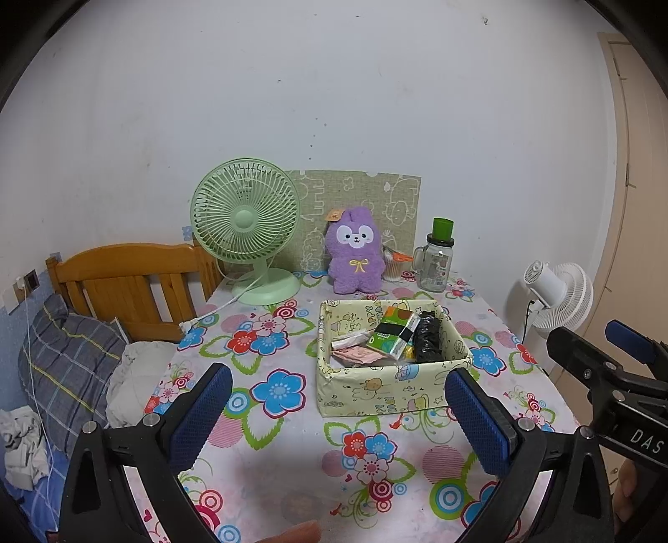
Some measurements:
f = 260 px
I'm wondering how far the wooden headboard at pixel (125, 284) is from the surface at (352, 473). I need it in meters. 0.906 meters
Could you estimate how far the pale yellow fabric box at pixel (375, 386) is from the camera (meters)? 0.282 meters
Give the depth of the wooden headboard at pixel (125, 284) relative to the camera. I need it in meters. 0.675 meters
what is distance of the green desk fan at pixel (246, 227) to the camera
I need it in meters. 0.446 meters
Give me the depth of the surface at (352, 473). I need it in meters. 0.251 meters
